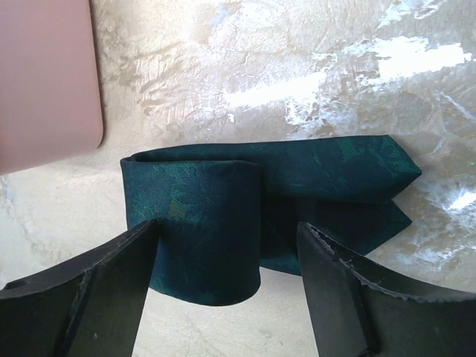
How far am I from the dark teal-green patterned fabric necktie at (228, 204), measured at the fingertips? 1.8 centimeters
